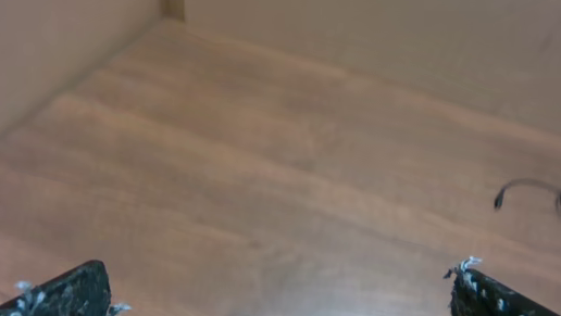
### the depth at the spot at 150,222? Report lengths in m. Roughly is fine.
Approximately 0.52 m.

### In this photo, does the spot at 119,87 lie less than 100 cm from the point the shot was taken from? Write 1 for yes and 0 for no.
1

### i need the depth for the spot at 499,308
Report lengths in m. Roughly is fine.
It's roughly 0.07 m from the lens.

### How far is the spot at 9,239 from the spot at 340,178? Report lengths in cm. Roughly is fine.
Around 50 cm.

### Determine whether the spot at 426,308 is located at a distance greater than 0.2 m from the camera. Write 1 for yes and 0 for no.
1

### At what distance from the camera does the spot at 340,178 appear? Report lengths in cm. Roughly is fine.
That's 63 cm.

